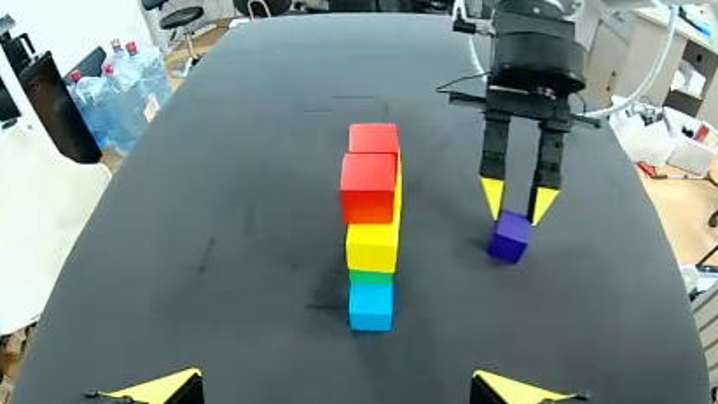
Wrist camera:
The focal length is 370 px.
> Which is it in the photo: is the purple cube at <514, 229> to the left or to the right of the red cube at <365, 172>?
right
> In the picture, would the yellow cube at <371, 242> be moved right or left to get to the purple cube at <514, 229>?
right
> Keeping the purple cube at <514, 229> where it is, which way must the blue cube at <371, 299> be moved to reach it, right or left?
right
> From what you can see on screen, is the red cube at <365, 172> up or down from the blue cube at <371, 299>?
up
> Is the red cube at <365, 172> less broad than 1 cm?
No
